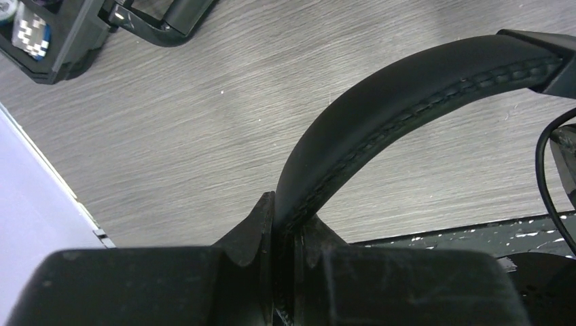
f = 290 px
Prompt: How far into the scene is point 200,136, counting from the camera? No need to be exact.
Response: 32 cm

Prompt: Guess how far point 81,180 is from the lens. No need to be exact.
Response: 38 cm

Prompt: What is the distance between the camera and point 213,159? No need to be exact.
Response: 33 cm

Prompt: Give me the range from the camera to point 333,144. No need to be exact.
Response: 8 cm

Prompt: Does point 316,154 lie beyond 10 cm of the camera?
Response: No

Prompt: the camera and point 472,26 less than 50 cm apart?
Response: Yes

